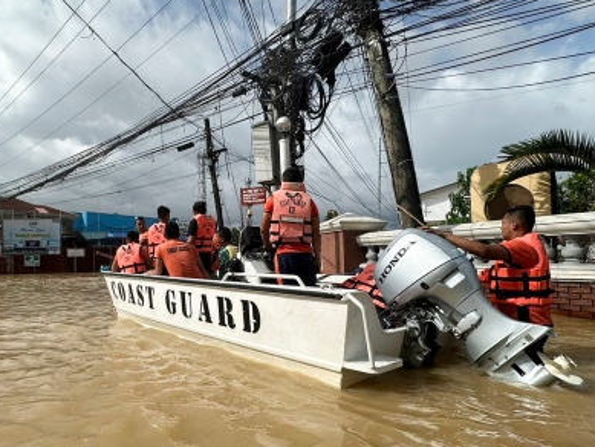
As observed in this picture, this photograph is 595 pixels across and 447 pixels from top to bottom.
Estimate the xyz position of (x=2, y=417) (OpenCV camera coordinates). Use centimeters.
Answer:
(-181, 119, 305)

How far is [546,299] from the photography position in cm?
385

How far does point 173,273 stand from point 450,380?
315 centimetres

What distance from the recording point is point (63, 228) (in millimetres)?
38299

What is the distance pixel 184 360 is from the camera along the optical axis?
15.1ft

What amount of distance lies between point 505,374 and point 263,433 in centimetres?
180

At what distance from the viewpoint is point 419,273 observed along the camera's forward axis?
144 inches

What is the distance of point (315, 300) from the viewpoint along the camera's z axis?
3.56 m

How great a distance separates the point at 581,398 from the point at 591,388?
30 cm

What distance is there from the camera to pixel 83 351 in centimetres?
520

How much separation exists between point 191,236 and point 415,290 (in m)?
3.45

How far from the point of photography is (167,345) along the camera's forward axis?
536 centimetres

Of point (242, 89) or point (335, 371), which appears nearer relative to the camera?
point (335, 371)

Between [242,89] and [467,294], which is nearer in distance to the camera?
[467,294]

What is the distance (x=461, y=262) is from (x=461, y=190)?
20.9 meters

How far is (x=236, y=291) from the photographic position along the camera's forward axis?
172 inches

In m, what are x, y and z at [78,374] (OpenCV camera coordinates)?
(-1.80, 1.24, 4.15)

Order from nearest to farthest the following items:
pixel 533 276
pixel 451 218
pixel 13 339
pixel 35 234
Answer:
pixel 533 276 → pixel 13 339 → pixel 451 218 → pixel 35 234

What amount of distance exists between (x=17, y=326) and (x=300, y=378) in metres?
5.33

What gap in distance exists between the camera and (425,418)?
120 inches

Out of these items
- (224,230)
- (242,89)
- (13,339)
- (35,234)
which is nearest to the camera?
(13,339)

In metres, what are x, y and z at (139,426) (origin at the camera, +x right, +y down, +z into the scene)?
(-0.88, 1.13, 2.88)

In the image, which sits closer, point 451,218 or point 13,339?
point 13,339
